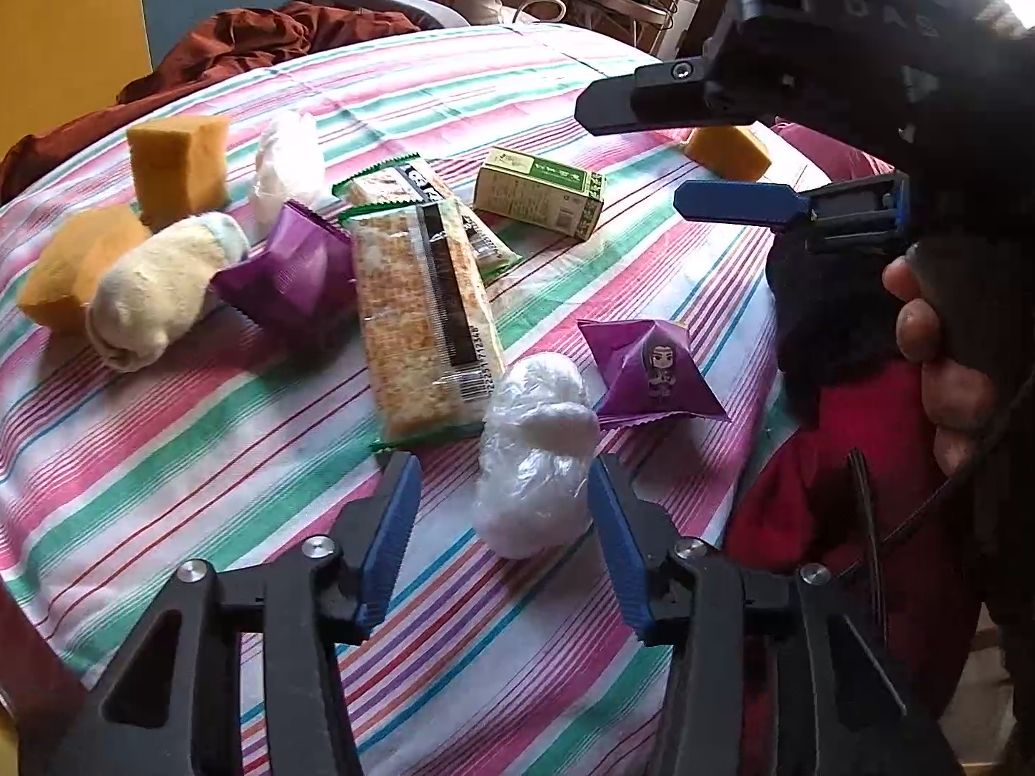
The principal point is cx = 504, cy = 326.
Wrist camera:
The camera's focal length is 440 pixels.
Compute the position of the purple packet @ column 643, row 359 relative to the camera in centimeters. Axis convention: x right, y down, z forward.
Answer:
(5.5, 0.5, 16.8)
